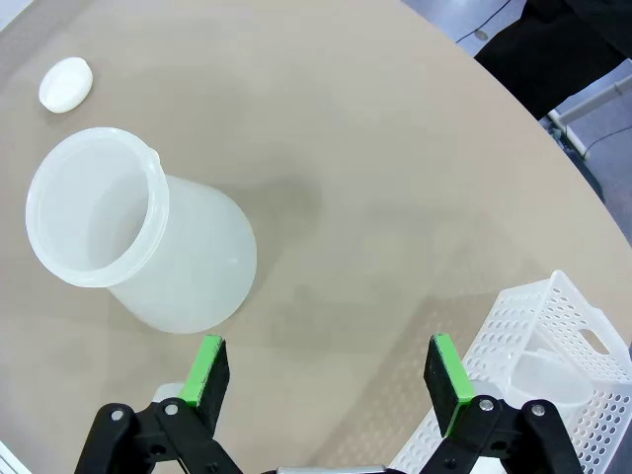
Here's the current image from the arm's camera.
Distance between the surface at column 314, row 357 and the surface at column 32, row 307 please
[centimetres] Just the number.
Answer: 23.6
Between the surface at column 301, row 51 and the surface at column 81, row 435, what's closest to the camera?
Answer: surface at column 81, row 435
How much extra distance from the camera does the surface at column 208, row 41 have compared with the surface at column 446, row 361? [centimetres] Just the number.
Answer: 16.2
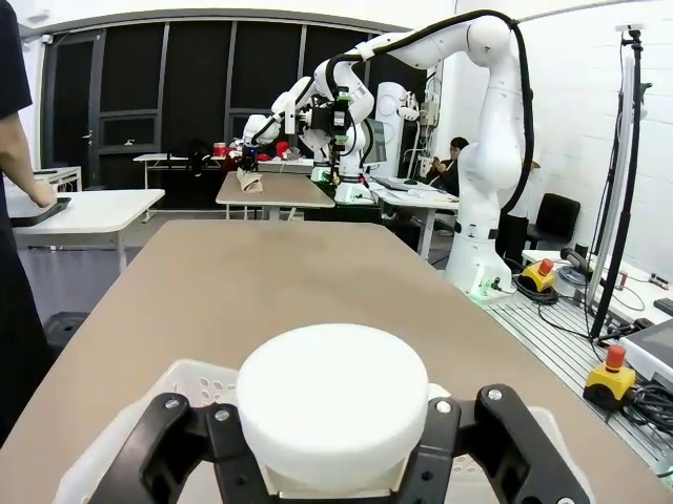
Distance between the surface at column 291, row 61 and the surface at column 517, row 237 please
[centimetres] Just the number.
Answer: 332.1
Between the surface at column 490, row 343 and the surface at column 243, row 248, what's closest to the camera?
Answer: surface at column 490, row 343
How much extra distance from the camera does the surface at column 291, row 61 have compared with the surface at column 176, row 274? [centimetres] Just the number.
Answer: 361.6
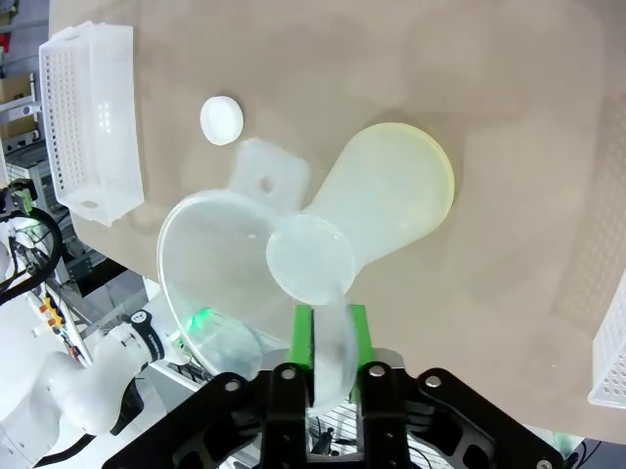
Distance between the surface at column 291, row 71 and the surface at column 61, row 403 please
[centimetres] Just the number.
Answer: 70.0
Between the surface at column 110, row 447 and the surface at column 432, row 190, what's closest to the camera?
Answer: surface at column 432, row 190
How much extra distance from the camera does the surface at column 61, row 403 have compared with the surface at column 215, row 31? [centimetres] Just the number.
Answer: 17.7
